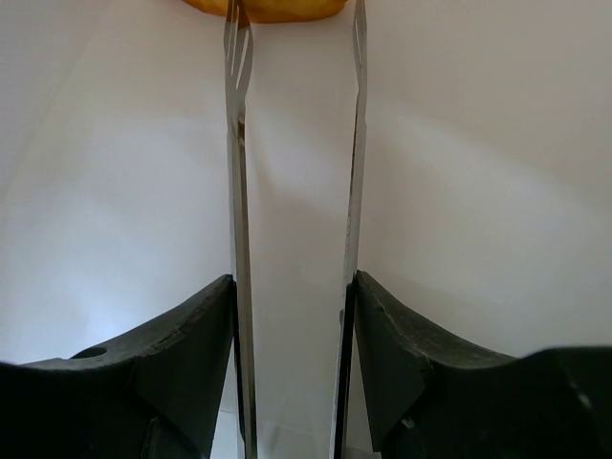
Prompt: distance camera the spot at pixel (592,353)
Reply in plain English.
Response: The camera depth at the spot at pixel (592,353) is 3.3cm.

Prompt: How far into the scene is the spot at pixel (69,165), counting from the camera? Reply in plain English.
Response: The spot at pixel (69,165) appears at a camera distance of 22.9cm.

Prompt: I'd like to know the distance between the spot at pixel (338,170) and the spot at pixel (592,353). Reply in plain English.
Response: The spot at pixel (592,353) lies at a distance from the spot at pixel (338,170) of about 15.8cm.

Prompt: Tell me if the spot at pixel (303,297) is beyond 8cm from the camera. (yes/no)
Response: yes

